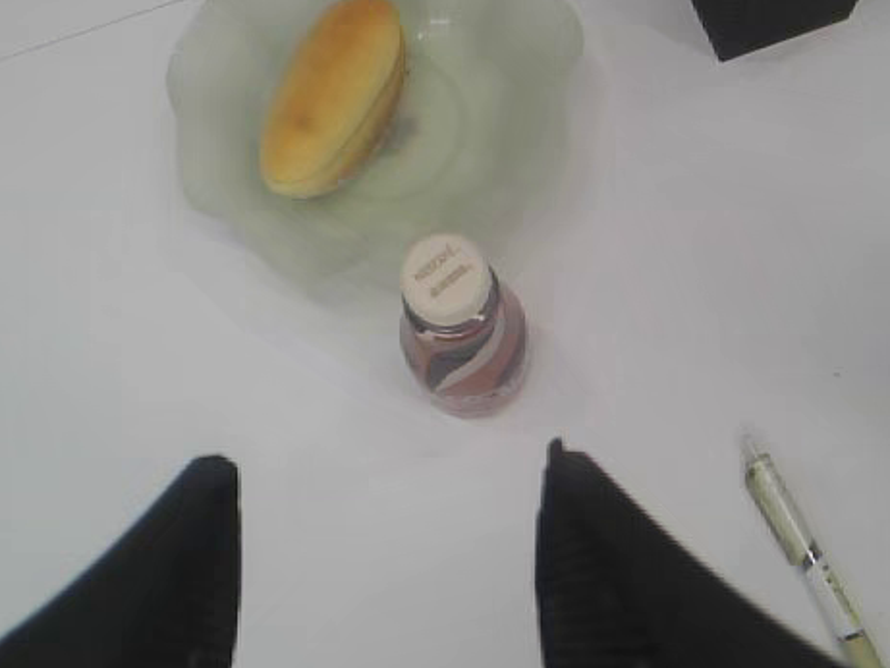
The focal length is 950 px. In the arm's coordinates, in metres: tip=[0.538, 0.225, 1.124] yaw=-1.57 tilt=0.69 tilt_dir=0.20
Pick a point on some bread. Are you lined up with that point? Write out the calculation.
Bread: pixel (331, 93)
Spot straight below the gripper: (496, 561)
Error right in the image ~ -0.073 m
Error up in the image ~ 0.225 m
Image right, in the arm's axes = (cos(yaw), sin(yaw)) = (cos(-1.57), sin(-1.57)) = (0.001, -1.000)
Image up, in the arm's axes = (-sin(yaw), cos(yaw)) = (1.000, 0.001)
Move = error right * image right + error up * image up = -0.073 * (0.001, -1.000) + 0.225 * (1.000, 0.001) = (0.225, 0.073) m
Target = tip + move = (0.538, 0.225) + (0.225, 0.073) = (0.763, 0.298) m
Distance to move = sqrt(0.225**2 + 0.073**2) = 0.237 m
Lined up (within 0.02 m)? 0.237 >= 0.02, so no
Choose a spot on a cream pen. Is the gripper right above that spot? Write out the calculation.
Cream pen: pixel (804, 558)
Spot straight below the gripper: (496, 561)
Error right in the image ~ 0.139 m
Error up in the image ~ 0.003 m
Image right, in the arm's axes = (cos(yaw), sin(yaw)) = (cos(-1.57), sin(-1.57)) = (0.001, -1.000)
Image up, in the arm's axes = (-sin(yaw), cos(yaw)) = (1.000, 0.001)
Move = error right * image right + error up * image up = 0.139 * (0.001, -1.000) + 0.003 * (1.000, 0.001) = (0.003, -0.139) m
Target = tip + move = (0.538, 0.225) + (0.003, -0.139) = (0.541, 0.086) m
Distance to move = sqrt(0.003**2 + (-0.139)**2) = 0.139 m
Lined up (within 0.02 m)? 0.139 >= 0.02, so no
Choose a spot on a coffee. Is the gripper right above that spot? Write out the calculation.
Coffee: pixel (462, 340)
Spot straight below the gripper: (496, 561)
Error right in the image ~ -0.005 m
Error up in the image ~ 0.079 m
Image right, in the arm's axes = (cos(yaw), sin(yaw)) = (cos(-1.57), sin(-1.57)) = (0.001, -1.000)
Image up, in the arm's axes = (-sin(yaw), cos(yaw)) = (1.000, 0.001)
Move = error right * image right + error up * image up = -0.005 * (0.001, -1.000) + 0.079 * (1.000, 0.001) = (0.079, 0.005) m
Target = tip + move = (0.538, 0.225) + (0.079, 0.005) = (0.617, 0.230) m
Distance to move = sqrt(0.079**2 + 0.005**2) = 0.079 m
Lined up (within 0.02 m)? 0.079 >= 0.02, so no
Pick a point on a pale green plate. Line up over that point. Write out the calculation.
Pale green plate: pixel (524, 35)
Spot straight below the gripper: (496, 561)
Error right in the image ~ 0.024 m
Error up in the image ~ 0.266 m
Image right, in the arm's axes = (cos(yaw), sin(yaw)) = (cos(-1.57), sin(-1.57)) = (0.001, -1.000)
Image up, in the arm's axes = (-sin(yaw), cos(yaw)) = (1.000, 0.001)
Move = error right * image right + error up * image up = 0.024 * (0.001, -1.000) + 0.266 * (1.000, 0.001) = (0.266, -0.024) m
Target = tip + move = (0.538, 0.225) + (0.266, -0.024) = (0.804, 0.201) m
Distance to move = sqrt(0.266**2 + (-0.024)**2) = 0.267 m
Lined up before the move (within 0.02 m)? 0.267 >= 0.02, so no
